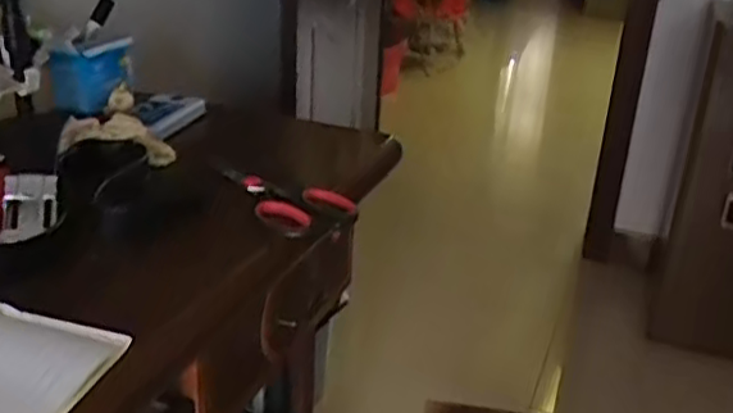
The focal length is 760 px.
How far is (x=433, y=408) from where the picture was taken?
1.169 m

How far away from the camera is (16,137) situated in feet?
2.868

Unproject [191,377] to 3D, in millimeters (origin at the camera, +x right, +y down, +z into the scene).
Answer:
(-148, 145, 639)

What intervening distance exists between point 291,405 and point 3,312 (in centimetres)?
60.3

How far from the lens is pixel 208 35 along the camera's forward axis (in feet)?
5.006

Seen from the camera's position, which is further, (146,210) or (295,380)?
(295,380)

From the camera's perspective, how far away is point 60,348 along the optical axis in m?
0.486

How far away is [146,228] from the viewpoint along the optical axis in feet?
2.328

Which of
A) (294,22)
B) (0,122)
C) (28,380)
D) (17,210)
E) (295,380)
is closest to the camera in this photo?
(28,380)

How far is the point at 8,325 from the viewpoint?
1.649ft

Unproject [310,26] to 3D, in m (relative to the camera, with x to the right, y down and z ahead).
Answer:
(-0.118, -0.383, 1.607)

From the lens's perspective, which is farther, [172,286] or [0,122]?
[0,122]

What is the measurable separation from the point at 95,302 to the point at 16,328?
0.651 feet

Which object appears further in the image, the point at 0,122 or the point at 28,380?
the point at 0,122

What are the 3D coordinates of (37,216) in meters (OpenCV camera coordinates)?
(-0.267, 0.008, 0.613)

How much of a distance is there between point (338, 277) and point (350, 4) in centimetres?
134.6

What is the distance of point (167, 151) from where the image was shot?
803mm

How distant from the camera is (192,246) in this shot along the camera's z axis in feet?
2.386

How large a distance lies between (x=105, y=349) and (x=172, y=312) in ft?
0.762

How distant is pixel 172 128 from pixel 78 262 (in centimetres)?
23.1

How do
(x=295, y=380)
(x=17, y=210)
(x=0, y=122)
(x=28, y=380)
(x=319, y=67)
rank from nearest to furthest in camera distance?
(x=28, y=380)
(x=17, y=210)
(x=0, y=122)
(x=295, y=380)
(x=319, y=67)

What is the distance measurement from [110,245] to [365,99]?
200.9 centimetres

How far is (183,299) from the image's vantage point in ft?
2.374
